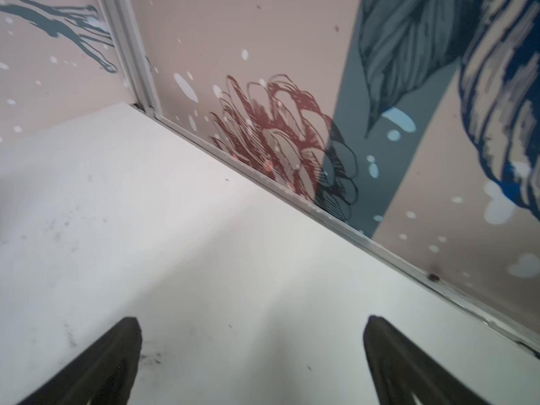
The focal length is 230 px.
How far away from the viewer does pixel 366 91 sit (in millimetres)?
215

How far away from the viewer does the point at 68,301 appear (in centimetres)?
17.6

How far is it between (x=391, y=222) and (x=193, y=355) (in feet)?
0.774

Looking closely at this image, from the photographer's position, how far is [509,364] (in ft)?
0.574

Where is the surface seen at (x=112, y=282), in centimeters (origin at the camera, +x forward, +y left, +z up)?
(19.0, 14.1, -6.7)

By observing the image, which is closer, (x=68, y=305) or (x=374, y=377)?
(x=374, y=377)

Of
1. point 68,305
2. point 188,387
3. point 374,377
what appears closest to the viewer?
point 374,377

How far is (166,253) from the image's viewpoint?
21.4cm

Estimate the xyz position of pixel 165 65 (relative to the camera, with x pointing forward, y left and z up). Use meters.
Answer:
(0.392, 0.189, 0.229)

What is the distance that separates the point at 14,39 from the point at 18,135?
0.451ft

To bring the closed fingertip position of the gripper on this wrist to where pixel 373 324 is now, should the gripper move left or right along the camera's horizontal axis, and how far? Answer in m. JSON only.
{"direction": "right", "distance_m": 0.048}

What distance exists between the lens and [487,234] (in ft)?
0.712

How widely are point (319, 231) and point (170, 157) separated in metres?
0.231

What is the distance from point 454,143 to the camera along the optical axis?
0.197 meters

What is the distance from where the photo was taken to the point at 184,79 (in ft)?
1.246

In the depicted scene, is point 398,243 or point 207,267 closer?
point 207,267

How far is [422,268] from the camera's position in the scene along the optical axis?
277 mm

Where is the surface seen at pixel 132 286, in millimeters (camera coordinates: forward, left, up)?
(189, 122, -69)

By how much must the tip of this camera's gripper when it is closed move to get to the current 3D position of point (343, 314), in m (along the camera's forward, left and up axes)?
(0.092, -0.066, -0.033)

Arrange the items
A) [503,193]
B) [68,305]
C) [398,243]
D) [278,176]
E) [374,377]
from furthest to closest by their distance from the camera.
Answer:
[278,176]
[398,243]
[503,193]
[68,305]
[374,377]

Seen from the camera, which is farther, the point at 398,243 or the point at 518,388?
the point at 398,243

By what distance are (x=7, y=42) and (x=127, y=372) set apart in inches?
19.64

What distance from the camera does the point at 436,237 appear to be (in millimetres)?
247

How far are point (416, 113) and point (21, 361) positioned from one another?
1.151 ft

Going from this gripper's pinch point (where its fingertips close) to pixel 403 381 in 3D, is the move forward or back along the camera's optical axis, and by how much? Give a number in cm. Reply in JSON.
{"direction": "back", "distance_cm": 1.8}

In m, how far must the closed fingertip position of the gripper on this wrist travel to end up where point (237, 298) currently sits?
0.100

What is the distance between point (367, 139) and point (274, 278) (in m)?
0.158
